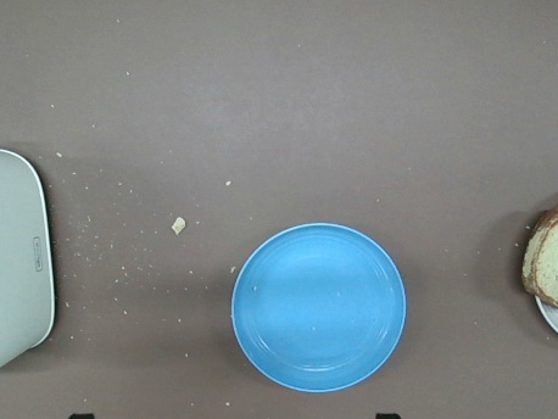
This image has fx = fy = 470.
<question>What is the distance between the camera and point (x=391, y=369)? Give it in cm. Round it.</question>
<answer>56</answer>
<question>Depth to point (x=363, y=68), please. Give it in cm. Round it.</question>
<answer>54</answer>
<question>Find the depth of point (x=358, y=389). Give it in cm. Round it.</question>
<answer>56</answer>
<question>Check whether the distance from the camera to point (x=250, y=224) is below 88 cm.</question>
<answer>Yep</answer>
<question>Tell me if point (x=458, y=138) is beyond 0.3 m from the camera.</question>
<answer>Yep</answer>
